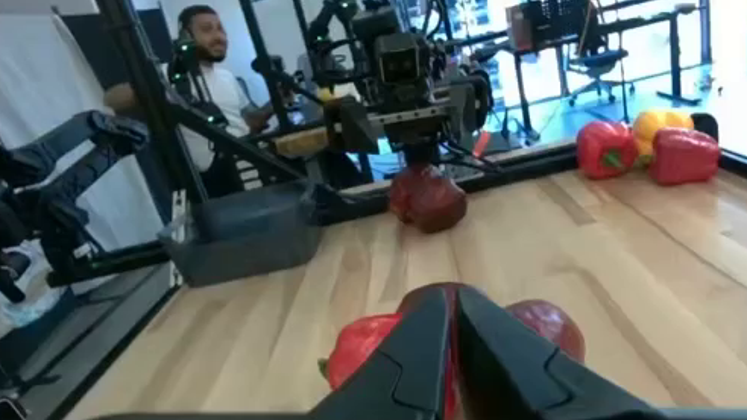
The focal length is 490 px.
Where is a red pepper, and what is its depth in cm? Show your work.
Position in the image: (685, 149)
Edges: (655, 153), (718, 165)
Apparent size = √((718 − 655)² + (165 − 153)²) = 64 px
Actual size ≈ 7.4 cm
Depth = focal length × actual size ÷ apparent size = 490 × 7.4 ÷ 64 = 56.7 cm
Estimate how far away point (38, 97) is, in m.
2.48
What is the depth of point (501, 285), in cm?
47.9
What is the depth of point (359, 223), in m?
0.76
